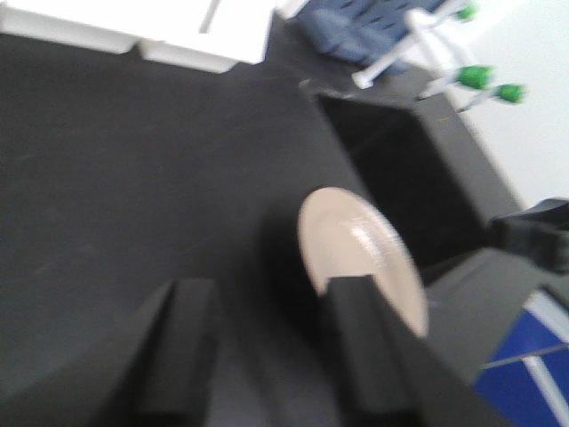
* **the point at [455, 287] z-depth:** 0.776 meters.
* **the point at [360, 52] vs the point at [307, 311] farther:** The point at [360, 52].
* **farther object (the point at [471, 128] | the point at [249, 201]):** The point at [471, 128].
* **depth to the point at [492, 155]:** 1.424 meters.
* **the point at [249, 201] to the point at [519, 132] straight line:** 1.157 meters.
